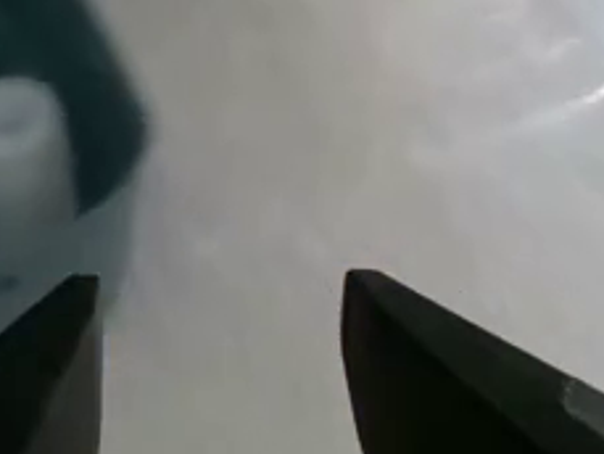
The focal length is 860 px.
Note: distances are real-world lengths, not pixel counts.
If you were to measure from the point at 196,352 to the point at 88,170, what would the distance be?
0.068m

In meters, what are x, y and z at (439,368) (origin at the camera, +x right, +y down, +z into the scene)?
(0.012, 0.013, 0.083)

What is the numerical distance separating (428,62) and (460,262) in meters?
0.099

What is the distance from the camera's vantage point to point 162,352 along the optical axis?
0.903 feet

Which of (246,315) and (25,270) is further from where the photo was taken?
(246,315)

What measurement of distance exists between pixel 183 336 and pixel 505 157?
14.1 cm

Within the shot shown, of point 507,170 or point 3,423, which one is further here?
point 507,170

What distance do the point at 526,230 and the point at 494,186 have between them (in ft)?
0.070

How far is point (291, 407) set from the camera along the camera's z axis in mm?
269

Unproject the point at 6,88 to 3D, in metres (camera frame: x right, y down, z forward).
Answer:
(-0.091, -0.043, 0.253)

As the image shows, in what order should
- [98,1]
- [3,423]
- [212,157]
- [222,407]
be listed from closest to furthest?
[3,423], [222,407], [212,157], [98,1]

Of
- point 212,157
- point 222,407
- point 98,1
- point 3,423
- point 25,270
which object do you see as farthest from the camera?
point 98,1

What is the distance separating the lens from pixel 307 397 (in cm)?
27.1

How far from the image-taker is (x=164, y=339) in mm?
279

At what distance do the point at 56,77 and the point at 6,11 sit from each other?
6.1cm

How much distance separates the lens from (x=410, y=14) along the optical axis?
15.07 inches

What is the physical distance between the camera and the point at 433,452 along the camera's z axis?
0.086 meters

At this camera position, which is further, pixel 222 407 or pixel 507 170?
pixel 507 170

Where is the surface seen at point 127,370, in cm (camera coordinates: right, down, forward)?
(-5.6, 4.6, 27.0)

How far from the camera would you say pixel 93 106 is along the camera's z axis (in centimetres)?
25.4

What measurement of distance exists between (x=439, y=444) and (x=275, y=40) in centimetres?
30.1

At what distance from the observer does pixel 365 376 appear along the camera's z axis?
102 millimetres

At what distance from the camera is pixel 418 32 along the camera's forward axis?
37.6cm
